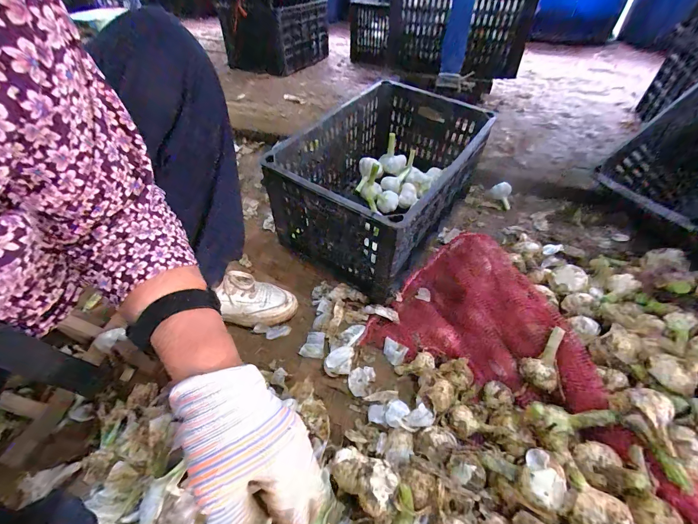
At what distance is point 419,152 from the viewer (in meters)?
0.85

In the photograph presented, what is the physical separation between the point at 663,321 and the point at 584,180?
1.552 ft

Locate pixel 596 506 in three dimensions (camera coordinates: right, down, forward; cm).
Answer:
(25.5, 25.1, 32.8)

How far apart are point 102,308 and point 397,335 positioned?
0.60 metres

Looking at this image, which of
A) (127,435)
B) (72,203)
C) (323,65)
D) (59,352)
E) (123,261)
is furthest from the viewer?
(323,65)

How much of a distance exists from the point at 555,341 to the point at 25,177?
62.2cm

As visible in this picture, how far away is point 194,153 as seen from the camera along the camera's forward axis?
49.9 centimetres

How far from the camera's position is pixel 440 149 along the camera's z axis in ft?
2.70

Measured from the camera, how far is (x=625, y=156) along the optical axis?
0.72 m

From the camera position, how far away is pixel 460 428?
0.44 m

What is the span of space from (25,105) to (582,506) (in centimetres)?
55.1

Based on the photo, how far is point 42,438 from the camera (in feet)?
1.53

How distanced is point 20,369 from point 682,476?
0.88m

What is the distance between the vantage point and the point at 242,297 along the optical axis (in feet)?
1.85

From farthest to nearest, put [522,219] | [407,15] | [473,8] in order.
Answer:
1. [407,15]
2. [473,8]
3. [522,219]

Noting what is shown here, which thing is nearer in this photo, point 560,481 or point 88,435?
point 560,481

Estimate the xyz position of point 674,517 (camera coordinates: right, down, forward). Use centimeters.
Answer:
(34.4, 27.0, 33.7)

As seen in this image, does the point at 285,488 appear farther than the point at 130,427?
No

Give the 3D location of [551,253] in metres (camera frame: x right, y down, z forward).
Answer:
(0.444, -0.018, 0.700)

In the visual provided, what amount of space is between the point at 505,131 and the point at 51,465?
1.25m

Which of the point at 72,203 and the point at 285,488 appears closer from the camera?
the point at 285,488

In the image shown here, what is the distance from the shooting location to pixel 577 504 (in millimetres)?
336

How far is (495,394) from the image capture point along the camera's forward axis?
485 millimetres
